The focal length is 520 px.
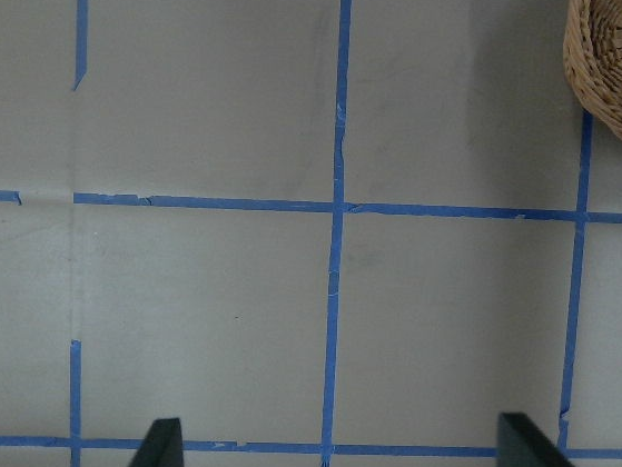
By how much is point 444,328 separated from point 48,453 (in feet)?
1.330

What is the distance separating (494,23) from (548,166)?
143mm

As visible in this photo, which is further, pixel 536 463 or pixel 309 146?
pixel 309 146

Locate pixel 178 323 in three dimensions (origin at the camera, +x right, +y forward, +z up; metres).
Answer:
(-0.127, 0.492, -0.086)

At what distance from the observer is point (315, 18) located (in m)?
0.481

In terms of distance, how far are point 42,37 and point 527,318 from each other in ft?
1.737

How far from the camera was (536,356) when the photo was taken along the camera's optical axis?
0.513 meters

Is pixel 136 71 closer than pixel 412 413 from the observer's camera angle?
Yes

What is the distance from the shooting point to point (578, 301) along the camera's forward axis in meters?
0.512

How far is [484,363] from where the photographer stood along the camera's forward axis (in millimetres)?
511

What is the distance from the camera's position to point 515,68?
494 millimetres

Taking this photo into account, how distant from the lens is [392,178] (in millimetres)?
494

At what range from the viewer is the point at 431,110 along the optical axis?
0.492 metres

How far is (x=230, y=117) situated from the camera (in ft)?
1.582

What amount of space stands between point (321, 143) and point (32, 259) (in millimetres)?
293

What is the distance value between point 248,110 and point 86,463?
37.7 cm

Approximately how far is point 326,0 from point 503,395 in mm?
416

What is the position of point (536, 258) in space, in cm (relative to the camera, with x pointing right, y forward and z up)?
(21.9, 50.7, -2.4)

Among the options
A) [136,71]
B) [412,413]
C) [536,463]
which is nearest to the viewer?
[536,463]

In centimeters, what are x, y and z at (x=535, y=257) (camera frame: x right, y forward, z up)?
(21.8, 50.7, -2.3)

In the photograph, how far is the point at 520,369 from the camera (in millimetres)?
513

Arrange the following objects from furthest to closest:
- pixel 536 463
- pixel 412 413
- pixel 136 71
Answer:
pixel 412 413 → pixel 136 71 → pixel 536 463

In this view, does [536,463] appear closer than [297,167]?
Yes
